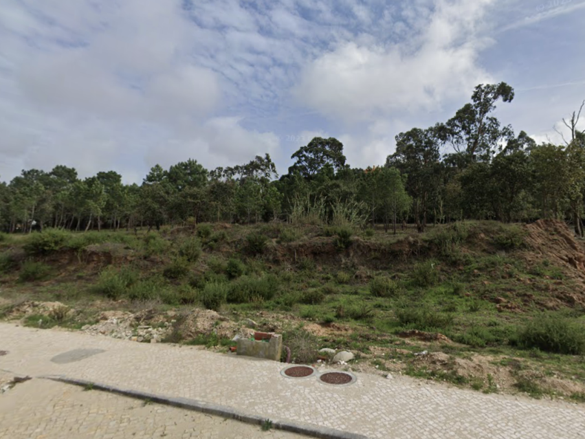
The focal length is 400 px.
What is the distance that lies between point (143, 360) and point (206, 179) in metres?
42.2

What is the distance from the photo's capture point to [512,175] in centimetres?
2045

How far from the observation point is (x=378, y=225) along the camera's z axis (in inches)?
1277

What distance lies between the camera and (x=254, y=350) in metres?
6.78

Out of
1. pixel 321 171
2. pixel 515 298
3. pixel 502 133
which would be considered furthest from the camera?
pixel 321 171

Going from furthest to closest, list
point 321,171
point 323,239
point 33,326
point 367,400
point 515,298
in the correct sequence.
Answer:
1. point 321,171
2. point 323,239
3. point 515,298
4. point 33,326
5. point 367,400

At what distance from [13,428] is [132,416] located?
1.15m

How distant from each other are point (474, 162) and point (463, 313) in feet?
60.0

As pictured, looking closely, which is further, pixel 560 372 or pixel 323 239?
pixel 323 239

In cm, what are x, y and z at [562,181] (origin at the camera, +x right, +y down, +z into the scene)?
(1346, -188, 1887)

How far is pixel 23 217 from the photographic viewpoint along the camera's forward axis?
45.7m

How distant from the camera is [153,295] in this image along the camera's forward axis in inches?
515

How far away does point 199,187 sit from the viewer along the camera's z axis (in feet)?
108

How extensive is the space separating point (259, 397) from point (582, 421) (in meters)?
3.60

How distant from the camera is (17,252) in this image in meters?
20.1

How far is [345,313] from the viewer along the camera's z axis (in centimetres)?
1071

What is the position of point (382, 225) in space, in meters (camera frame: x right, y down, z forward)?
(7.85, 0.46, 33.73)

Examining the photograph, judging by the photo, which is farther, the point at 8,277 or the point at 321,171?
the point at 321,171

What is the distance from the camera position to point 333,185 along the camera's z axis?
112 ft

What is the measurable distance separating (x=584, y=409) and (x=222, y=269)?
13.8 m

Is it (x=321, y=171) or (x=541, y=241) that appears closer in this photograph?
(x=541, y=241)

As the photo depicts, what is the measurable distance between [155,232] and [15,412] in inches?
785

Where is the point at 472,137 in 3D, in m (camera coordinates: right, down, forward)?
(14.38, -6.46, 30.64)
